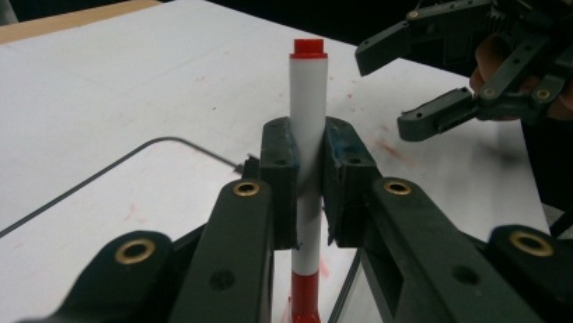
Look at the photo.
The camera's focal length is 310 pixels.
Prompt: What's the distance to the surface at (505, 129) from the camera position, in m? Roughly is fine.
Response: ~0.31 metres

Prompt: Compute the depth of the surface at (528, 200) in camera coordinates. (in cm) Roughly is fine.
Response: ~23 centimetres

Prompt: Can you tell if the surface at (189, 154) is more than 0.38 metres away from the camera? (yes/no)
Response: no

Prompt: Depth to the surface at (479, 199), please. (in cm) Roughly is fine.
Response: ~22 centimetres

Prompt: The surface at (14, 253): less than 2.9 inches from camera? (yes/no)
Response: no

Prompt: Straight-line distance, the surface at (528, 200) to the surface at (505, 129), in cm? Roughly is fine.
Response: ~11 centimetres

